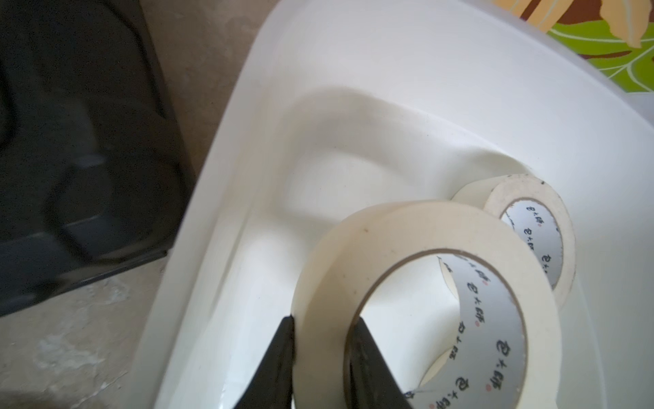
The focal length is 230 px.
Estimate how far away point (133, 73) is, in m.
0.095
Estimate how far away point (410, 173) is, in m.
0.199
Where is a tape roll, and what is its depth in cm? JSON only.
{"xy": [516, 198], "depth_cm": 18.5}
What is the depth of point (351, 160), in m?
0.184
